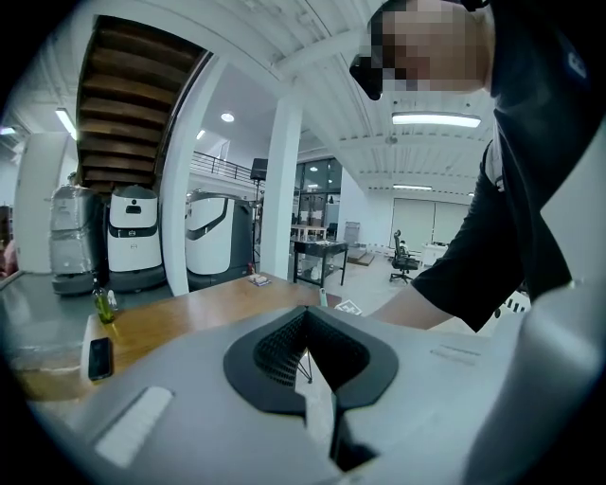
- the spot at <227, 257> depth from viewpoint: 54.1 in.
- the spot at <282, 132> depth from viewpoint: 51.2 in.
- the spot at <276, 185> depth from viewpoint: 53.3 in.
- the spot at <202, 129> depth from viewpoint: 177.1 in.
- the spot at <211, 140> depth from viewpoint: 205.0 in.
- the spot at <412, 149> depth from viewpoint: 89.1 in.
